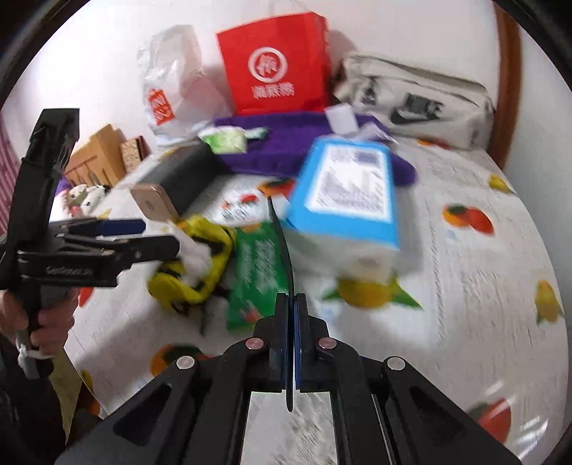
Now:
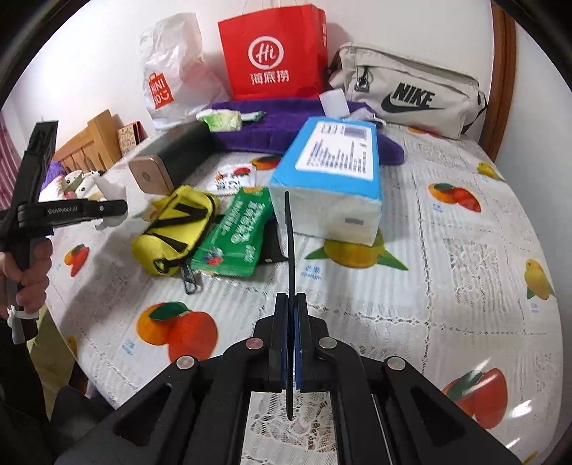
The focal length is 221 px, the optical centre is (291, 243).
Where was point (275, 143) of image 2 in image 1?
[282, 168]
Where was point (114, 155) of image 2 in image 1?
[118, 170]
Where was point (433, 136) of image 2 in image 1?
[442, 148]
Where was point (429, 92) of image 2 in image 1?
[437, 102]
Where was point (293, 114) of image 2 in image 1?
[299, 130]
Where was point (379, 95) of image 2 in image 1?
[387, 107]
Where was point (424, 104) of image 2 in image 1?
[433, 115]
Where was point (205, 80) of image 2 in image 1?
[207, 95]
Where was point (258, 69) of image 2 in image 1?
[261, 82]
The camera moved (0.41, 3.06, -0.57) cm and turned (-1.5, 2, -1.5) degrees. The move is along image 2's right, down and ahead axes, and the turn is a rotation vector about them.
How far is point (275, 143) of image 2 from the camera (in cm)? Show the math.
In image 1: (282, 168)
Lens distortion: too large to triangulate
Depth by eye ≈ 29.8 cm
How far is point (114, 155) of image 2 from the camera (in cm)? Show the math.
In image 1: (118, 170)
Lens distortion: too large to triangulate
Depth by eye ≈ 72.8 cm
